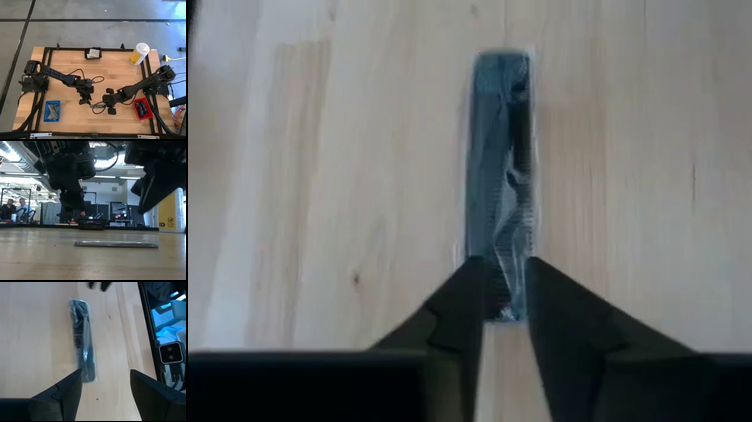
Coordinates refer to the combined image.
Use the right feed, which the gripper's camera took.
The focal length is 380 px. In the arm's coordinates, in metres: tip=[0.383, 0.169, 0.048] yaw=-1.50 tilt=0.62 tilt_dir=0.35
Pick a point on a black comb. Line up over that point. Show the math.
Black comb: pixel (502, 153)
Going straight down, the gripper lands at: (522, 282)
Gap right in the picture ≈ -0.005 m
Gap up in the picture ≈ 0.049 m
Picture right, in the arm's axes = (cos(yaw), sin(yaw)) = (cos(-1.50), sin(-1.50)) = (0.071, -0.997)
Picture up, in the arm's axes = (-sin(yaw), cos(yaw)) = (0.997, 0.071)
Move = gap right * picture right + gap up * picture up = -0.005 * (0.071, -0.997) + 0.049 * (0.997, 0.071) = (0.048, 0.008) m
Target = tip + move = (0.383, 0.169) + (0.048, 0.008) = (0.431, 0.177) m
Distance to move = sqrt(0.048^2 + 0.008^2) = 0.049 m
Lined up before moving (within 0.02 m)? 0.049 >= 0.02, so no
